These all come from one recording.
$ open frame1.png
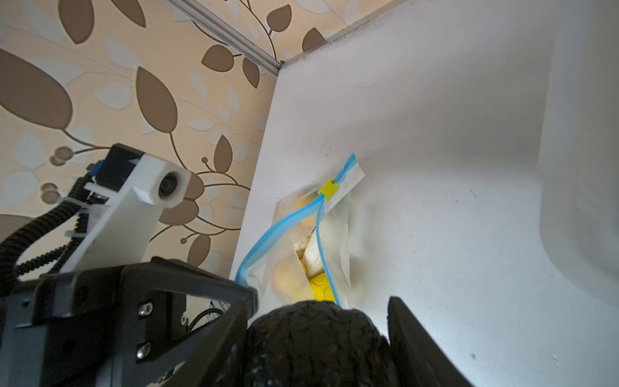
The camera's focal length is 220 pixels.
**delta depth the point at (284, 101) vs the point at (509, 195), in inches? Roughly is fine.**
16 in

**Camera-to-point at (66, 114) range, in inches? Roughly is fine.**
19 in

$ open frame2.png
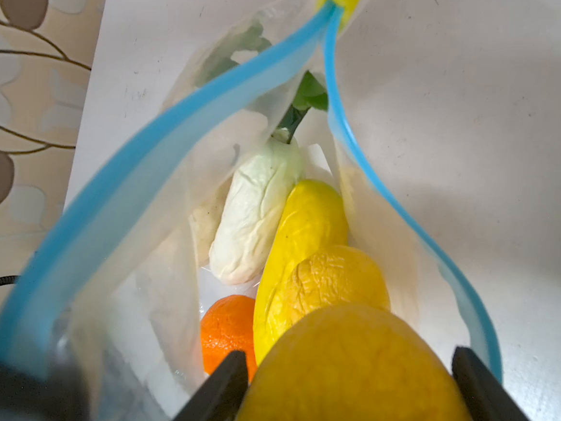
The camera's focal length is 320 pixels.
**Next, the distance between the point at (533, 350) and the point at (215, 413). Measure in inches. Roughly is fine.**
6 in

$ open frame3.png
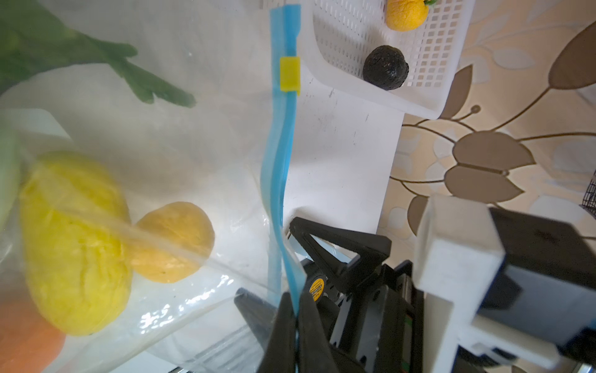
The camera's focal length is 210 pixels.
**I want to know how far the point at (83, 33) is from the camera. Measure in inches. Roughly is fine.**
5 in

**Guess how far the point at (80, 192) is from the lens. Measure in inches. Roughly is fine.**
5 in

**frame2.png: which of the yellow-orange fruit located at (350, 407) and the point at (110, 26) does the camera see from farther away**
the point at (110, 26)

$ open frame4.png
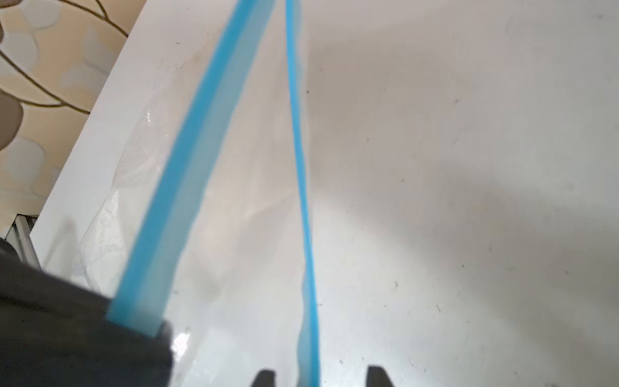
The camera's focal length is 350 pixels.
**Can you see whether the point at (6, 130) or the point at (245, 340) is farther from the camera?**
the point at (6, 130)

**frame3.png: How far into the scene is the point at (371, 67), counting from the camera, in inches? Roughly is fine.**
12 in

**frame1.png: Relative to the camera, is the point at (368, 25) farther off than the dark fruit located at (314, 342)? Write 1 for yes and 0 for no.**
1

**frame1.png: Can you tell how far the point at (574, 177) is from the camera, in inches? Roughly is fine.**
5 in

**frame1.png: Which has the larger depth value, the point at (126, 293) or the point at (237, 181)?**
the point at (237, 181)

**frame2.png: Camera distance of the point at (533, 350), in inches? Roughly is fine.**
6 in

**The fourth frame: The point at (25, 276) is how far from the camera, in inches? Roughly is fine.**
3 in

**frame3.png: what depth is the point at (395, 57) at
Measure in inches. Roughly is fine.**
12 in

